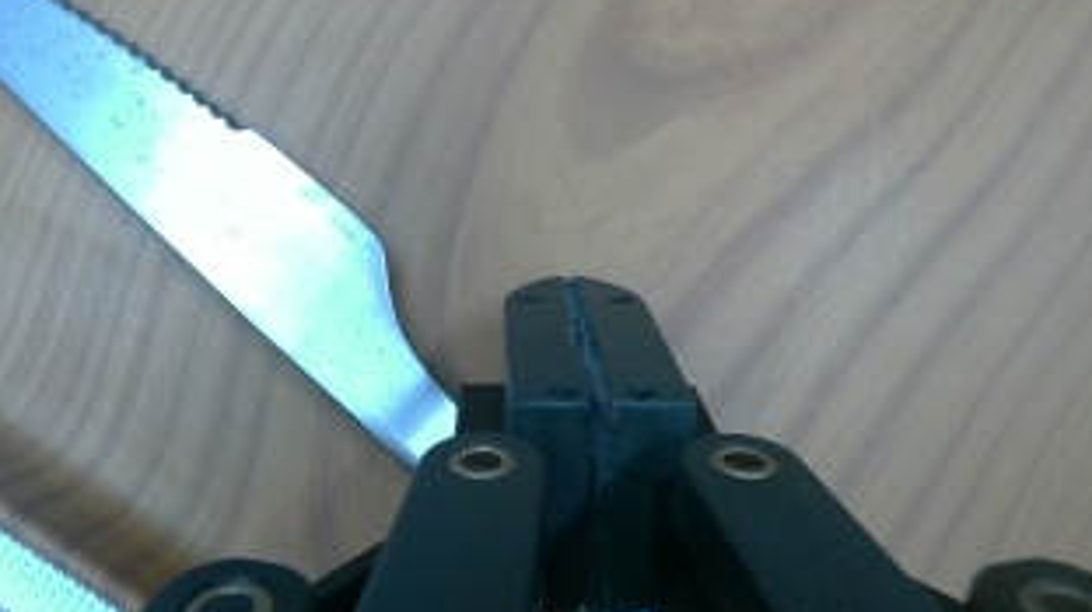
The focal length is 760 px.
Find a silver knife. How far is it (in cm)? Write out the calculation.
Pixel: (264, 232)
Opposite edges: (141, 215), (229, 120)
Apparent size = √((229 - 141)² + (215 - 120)²) = 129 px
True size ≈ 1.9 cm
Depth = focal length × true size / apparent size = 760 × 1.9 / 129 = 11.2 cm
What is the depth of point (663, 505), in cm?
8.0
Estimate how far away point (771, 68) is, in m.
0.119
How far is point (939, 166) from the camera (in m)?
0.118
